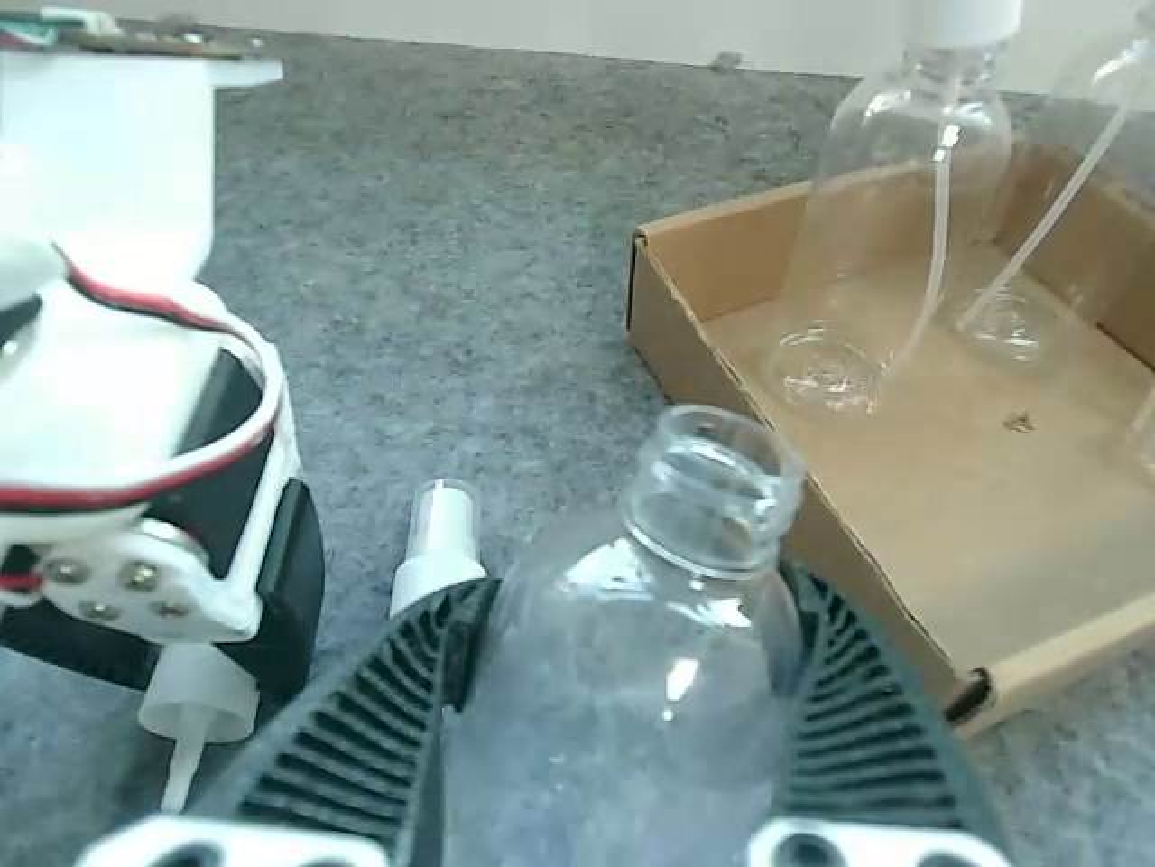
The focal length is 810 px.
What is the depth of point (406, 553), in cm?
19.9
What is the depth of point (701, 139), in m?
0.343
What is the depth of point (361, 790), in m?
0.078
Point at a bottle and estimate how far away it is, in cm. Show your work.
Location: (616, 739)
Edges: (488, 634), (800, 641)
Size in pixels = √((800 − 488)² + (641 − 634)²) = 312 px
True size ≈ 4.0 cm
Depth = focal length × true size ÷ size in pixels = 810 × 4.0 ÷ 312 = 10.4 cm
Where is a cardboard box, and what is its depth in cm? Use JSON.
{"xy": [997, 540], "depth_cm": 21.6}
